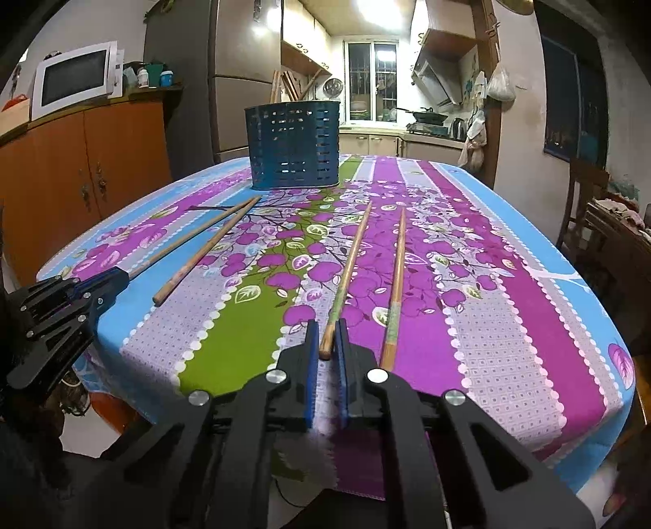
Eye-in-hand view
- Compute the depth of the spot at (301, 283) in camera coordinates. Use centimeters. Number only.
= 17.5
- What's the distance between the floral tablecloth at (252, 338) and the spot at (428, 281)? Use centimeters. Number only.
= 12.6
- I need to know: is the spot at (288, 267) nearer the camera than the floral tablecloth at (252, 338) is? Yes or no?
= No.
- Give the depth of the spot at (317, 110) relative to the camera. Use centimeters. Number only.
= 31.4
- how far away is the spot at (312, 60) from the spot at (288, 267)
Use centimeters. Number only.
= 295.1
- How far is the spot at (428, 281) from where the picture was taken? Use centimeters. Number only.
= 17.3
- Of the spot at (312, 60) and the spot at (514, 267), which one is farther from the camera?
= spot at (312, 60)
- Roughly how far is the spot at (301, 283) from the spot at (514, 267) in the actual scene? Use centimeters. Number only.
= 19.4
